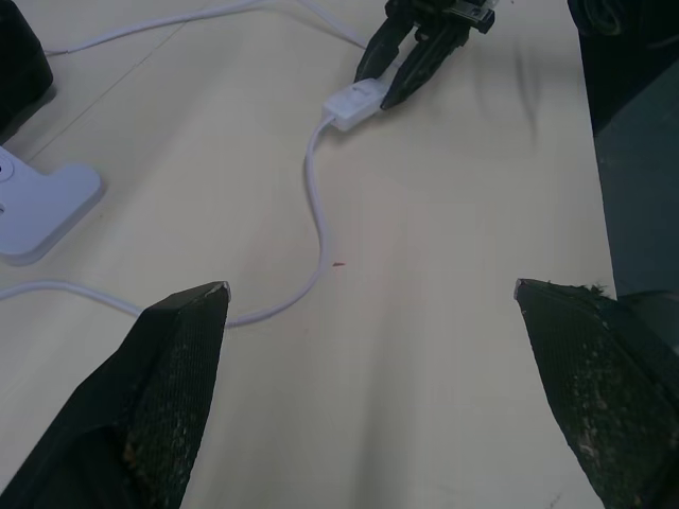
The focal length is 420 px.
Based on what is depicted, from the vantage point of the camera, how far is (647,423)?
6.1 cm

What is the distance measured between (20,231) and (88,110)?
5.01 inches

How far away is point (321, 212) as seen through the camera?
0.875 feet

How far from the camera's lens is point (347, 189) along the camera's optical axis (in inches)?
11.03

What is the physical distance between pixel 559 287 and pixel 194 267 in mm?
197

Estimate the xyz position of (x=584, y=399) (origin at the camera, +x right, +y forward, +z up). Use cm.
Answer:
(4.5, 7.5, -2.6)

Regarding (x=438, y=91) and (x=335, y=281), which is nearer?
(x=335, y=281)

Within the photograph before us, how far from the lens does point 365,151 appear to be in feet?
0.993

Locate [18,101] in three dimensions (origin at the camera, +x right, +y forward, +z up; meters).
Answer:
(-0.235, 0.302, 0.114)

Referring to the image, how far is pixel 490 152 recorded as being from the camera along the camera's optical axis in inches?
12.34

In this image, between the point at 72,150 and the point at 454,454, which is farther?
the point at 72,150

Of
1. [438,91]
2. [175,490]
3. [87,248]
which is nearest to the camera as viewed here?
[175,490]

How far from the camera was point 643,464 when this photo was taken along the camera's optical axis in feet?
0.203

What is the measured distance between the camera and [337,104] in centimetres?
29.4

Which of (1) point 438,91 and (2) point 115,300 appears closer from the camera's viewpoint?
(2) point 115,300

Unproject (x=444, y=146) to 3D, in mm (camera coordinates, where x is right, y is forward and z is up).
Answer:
(78, 312, 82)

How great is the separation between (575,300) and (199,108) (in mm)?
310

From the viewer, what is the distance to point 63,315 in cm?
21.6

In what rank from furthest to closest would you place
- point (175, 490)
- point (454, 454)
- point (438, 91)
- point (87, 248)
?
point (438, 91) → point (87, 248) → point (454, 454) → point (175, 490)

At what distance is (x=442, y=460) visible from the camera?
0.184m

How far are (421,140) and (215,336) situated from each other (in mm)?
260

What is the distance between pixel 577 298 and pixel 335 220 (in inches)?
7.56

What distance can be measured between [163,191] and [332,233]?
0.376ft
